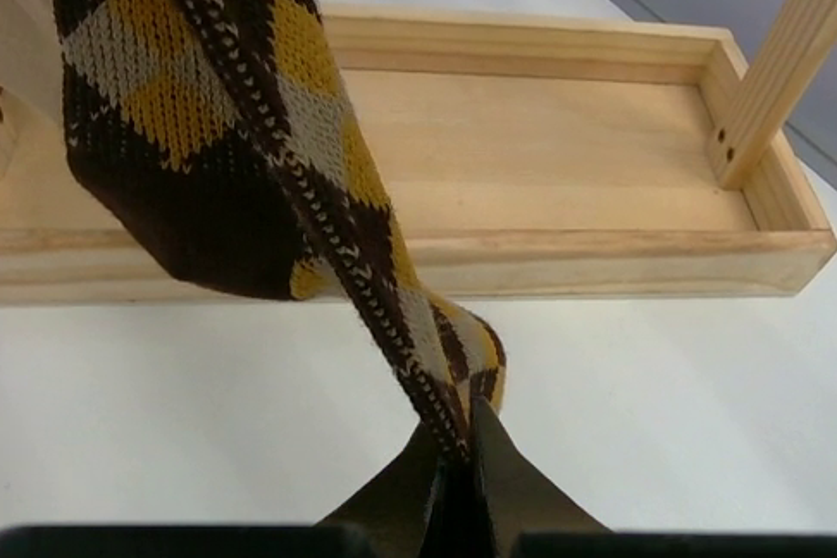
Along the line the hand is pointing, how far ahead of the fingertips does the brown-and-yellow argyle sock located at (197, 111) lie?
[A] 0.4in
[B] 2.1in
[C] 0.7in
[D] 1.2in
D
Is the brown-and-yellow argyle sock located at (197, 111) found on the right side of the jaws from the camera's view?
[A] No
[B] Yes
A
